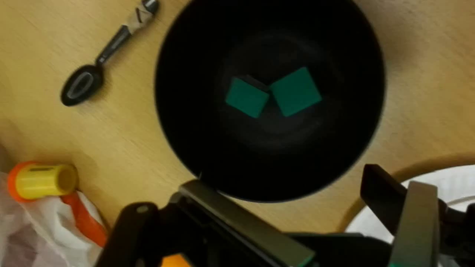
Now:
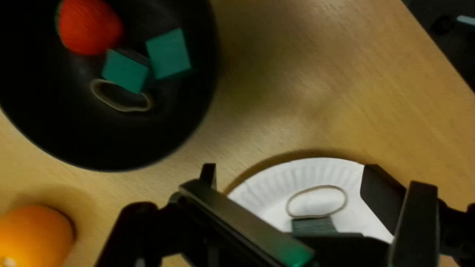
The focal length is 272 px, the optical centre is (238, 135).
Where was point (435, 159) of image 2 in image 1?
out of view
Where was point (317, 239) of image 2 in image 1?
on the gripper
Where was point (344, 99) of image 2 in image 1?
out of view
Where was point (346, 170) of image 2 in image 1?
out of view
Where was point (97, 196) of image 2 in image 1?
hidden
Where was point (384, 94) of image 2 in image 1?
out of view
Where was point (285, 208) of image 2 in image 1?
hidden
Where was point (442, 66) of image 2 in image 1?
out of view
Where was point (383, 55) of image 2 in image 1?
out of view
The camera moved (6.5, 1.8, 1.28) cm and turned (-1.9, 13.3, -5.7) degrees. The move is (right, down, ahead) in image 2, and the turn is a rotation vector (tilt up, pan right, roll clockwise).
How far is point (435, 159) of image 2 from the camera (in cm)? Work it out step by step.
In image 1: out of view, so can't triangulate
Depth by eye ≈ 25.5 cm
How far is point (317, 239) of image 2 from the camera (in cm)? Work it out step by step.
In image 1: it moves with the camera, so can't triangulate
Depth by eye ≈ 9.3 cm
